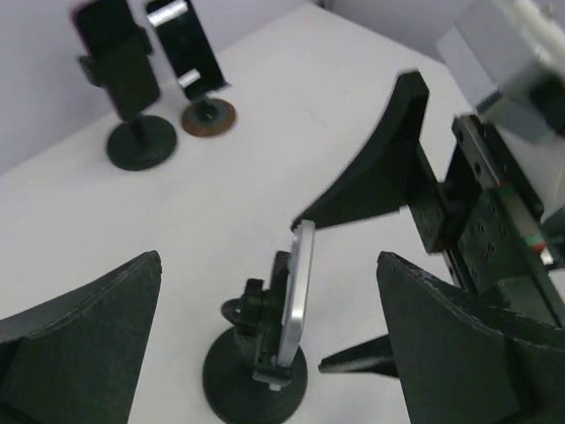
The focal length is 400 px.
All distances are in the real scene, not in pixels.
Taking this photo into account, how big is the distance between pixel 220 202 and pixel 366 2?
0.59 m

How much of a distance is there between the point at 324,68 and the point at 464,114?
59.8 centimetres

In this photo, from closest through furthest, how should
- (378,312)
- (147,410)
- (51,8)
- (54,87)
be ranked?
(147,410), (378,312), (51,8), (54,87)

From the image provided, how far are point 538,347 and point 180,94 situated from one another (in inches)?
27.79

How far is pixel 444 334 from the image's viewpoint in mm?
92

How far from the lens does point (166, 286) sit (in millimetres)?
482

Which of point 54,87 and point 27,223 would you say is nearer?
point 27,223

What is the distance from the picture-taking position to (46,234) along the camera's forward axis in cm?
52.1

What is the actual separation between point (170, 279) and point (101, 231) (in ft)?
0.41

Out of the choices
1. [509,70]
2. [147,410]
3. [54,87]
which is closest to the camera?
[509,70]

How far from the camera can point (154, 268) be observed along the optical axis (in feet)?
0.46

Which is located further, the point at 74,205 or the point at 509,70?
the point at 74,205

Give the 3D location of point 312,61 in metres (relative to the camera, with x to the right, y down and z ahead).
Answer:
(0.057, -0.287, 0.758)

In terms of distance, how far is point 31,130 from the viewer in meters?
0.58

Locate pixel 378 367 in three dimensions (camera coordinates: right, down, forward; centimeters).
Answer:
(4.9, 8.1, 20.5)

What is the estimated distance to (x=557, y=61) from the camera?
113 millimetres

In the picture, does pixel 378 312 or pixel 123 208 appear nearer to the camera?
pixel 378 312

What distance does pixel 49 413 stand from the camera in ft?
0.24

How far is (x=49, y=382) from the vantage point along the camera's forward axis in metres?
0.07

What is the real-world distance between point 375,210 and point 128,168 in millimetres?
439

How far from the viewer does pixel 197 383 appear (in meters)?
0.42

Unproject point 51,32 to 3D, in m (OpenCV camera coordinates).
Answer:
(-0.314, -0.243, 0.527)

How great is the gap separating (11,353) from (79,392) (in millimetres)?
28
